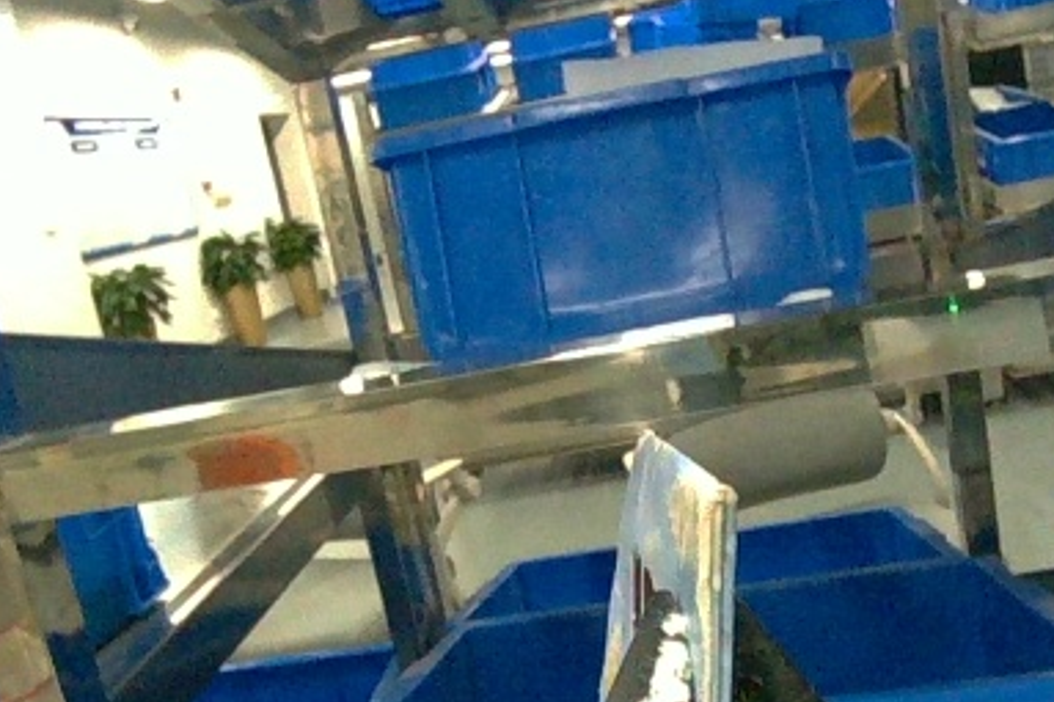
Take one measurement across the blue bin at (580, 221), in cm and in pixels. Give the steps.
Physical size ≈ 32.4 cm
Opposite edges: (405, 252), (855, 173)
Size in pixels = sqrt((855 - 405)^2 + (252 - 173)^2) = 457 px
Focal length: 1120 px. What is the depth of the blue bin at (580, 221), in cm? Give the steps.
Depth = focal length * physical size / size in pixels = 1120 * 32.4 / 457 = 79.4 cm
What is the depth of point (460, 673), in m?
0.94
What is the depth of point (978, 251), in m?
1.07
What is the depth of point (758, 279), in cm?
79.6
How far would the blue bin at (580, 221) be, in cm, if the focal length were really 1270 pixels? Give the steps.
Depth = focal length * physical size / size in pixels = 1270 * 32.4 / 457 = 90.0 cm
